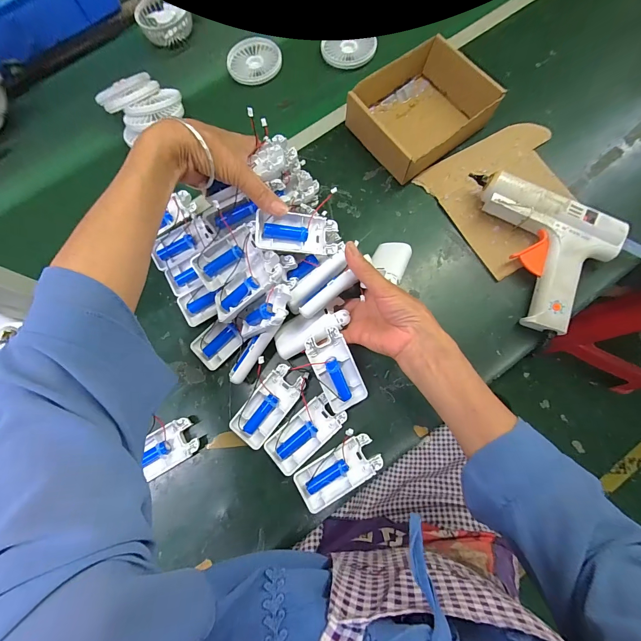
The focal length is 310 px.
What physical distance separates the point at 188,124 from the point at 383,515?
62.1 centimetres

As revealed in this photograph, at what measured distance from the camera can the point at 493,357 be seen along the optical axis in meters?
0.373

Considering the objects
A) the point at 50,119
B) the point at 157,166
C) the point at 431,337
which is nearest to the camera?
the point at 157,166

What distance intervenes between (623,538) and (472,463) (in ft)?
0.337

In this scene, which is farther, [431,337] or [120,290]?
[431,337]

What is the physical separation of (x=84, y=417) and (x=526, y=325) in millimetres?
432

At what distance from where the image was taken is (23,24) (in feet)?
1.525

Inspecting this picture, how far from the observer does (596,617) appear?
0.189 m

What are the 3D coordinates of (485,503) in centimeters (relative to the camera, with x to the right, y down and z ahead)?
(15.0, 16.6, 28.0)

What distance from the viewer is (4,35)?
459 millimetres

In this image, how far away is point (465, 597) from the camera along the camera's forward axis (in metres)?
0.205

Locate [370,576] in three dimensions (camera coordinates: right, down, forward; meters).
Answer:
(0.041, 0.209, 0.253)

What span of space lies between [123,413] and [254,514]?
0.219 meters

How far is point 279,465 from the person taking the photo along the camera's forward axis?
0.347 metres

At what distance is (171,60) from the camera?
513 mm

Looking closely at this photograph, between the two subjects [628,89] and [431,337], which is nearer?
[431,337]

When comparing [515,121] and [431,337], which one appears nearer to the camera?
[431,337]

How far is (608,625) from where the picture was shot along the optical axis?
183 mm

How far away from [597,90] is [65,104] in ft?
2.669

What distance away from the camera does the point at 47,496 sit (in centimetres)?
14.9

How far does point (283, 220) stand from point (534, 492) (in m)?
0.350

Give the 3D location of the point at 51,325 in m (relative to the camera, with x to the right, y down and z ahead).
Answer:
(-0.162, 0.003, 0.186)

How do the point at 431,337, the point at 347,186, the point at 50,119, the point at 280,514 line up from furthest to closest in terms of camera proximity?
the point at 50,119 > the point at 347,186 > the point at 280,514 > the point at 431,337
